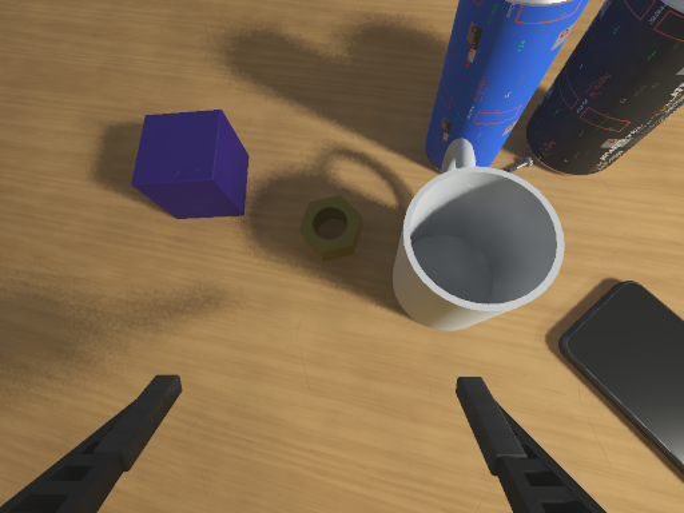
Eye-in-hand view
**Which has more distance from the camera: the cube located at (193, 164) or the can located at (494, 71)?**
the cube

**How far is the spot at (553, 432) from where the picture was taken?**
7.7in

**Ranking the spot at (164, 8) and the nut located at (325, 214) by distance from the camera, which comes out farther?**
the spot at (164, 8)

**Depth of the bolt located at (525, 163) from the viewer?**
9.7in

